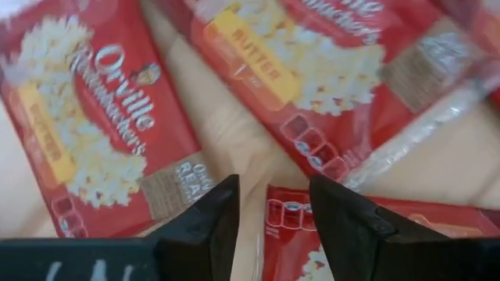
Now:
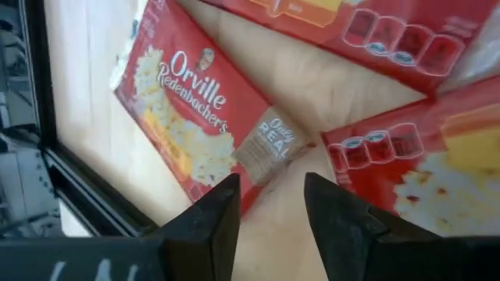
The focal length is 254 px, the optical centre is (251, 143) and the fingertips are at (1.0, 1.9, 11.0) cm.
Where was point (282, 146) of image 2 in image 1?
[197, 190]
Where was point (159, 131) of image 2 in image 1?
[39, 117]
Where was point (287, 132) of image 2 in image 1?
[207, 180]
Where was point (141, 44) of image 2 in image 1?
[59, 5]
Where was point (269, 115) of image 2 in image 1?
[196, 158]
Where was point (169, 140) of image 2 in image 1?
[51, 134]
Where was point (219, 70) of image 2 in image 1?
[159, 93]
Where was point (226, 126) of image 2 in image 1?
[142, 150]
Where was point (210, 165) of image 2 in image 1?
[102, 182]
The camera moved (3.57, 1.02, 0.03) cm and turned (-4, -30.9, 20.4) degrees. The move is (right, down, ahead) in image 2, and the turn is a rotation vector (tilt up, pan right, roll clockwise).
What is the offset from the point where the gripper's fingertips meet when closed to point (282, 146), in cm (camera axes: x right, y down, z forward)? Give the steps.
In image 1: (197, 190)
Lens distortion: small
Corrected for the turn = (197, 190) rotated by (4, 30.9, -20.4) degrees = (353, 165)
Disparity in x = 353 − 282 = 71 px
Pixels from centre = 353 − 251 = 102 px
Depth = (focal length × move right − pixels from centre × move ahead) / disparity = (254 × 3.57 − 102 × 0.03) / 71 = (906.78 − 3.06) / 71 = 903.72 / 71 = 12.7 cm
Right of the camera = (x − centre x) × depth / focal length = (282 − 251) × 12.7 / 254 = 1.6 cm
Down from the camera = (y − centre y) × depth / focal length = (146 − 143) × 12.7 / 254 = 0.1 cm
From the fingertips = (right, down, depth) − fingertips = (1.6, 0.1, 12.7) − (1.0, 1.9, 11.0) = (0.6, -1.8, 1.7) cm
Between the fingers? no
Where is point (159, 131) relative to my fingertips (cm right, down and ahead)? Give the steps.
In image 1: (39, 117)
Lens distortion: small
Corrected for the turn = (39, 117) rotated by (4, 30.9, -20.4) degrees = (209, 145)
Disparity in x = 209 − 159 = 50 px
Pixels from centre = 209 − 251 = -42 px
Depth = (focal length × move right − pixels from centre × move ahead) / disparity = (254 × 3.57 − (-42) × 0.03) / 50 = (906.78 − (-1.26)) / 50 = 908.04 / 50 = 18.2 cm
Right of the camera = (x − centre x) × depth / focal length = (159 − 251) × 18.2 / 254 = -6.6 cm
Down from the camera = (y − centre y) × depth / focal length = (131 − 143) × 18.2 / 254 = -0.9 cm
From the fingertips = (right, down, depth) − fingertips = (-6.6, -0.9, 18.2) − (1.0, 1.9, 11.0) = (-7.6, -2.8, 7.2) cm
Between the fingers? no
